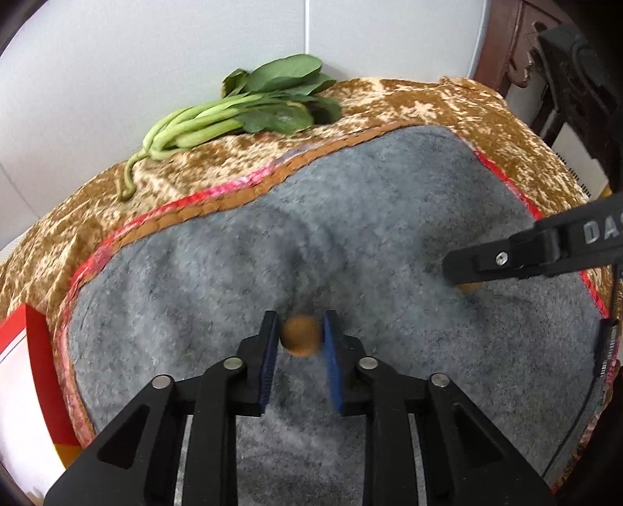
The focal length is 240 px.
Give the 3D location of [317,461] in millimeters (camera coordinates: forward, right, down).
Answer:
(86, 9, 101)

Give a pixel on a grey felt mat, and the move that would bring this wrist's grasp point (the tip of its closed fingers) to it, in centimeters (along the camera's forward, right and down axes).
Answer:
(349, 218), offset (1.0, 3.0, -5.7)

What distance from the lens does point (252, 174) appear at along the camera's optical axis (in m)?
0.168

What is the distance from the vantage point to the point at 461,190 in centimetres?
16.3

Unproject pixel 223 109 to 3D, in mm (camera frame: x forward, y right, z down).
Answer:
(188, -71, -137)

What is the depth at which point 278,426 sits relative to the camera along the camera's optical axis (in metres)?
0.098

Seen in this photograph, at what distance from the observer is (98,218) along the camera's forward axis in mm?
140

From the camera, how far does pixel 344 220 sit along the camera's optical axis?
0.140 meters

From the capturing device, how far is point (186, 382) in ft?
0.234

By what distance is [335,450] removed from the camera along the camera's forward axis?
88 mm

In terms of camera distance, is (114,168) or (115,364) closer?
(115,364)

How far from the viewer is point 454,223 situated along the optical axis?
150 mm

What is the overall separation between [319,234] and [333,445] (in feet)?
0.382

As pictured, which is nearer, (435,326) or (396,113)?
(435,326)

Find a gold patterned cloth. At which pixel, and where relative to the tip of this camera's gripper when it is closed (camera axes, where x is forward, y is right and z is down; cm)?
[447,104], offset (12.3, 22.1, -26.1)

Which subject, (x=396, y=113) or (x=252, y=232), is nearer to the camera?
(x=252, y=232)

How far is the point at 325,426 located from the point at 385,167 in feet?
0.577

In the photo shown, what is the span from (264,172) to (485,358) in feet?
0.631

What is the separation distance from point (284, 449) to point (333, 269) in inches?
4.07
